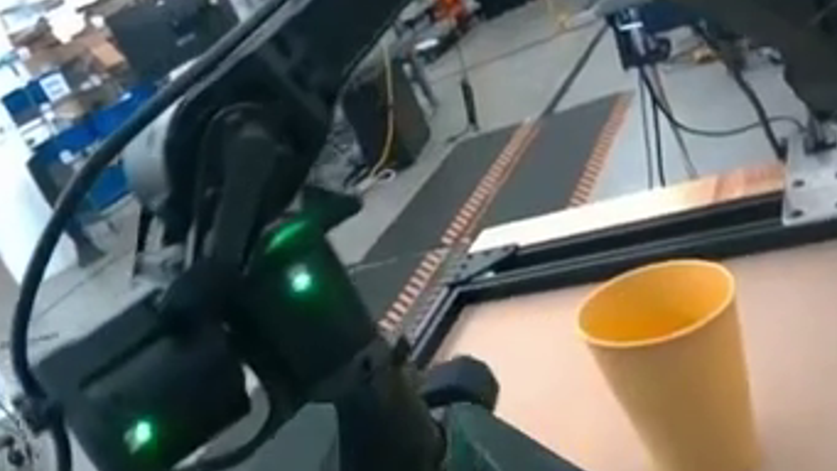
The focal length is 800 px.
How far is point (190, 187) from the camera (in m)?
0.289
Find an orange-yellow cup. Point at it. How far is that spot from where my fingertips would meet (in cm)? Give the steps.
Where the fingertips would meet: at (394, 439), depth ≈ 11.0 cm
Orange-yellow cup: at (644, 361), depth ≈ 40.5 cm
Ahead = object depth − fingertip depth = 40.5 − 11.0 = 29.5 cm
Right of the fingertips ≈ 15.5 cm
Down from the fingertips ≈ 1.2 cm
Straight-line distance = √(ahead² + right² + down²) = √(29.5² + 15.5² + 1.2²) = 33.3 cm
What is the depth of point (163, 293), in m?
0.287
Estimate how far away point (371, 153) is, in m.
4.386
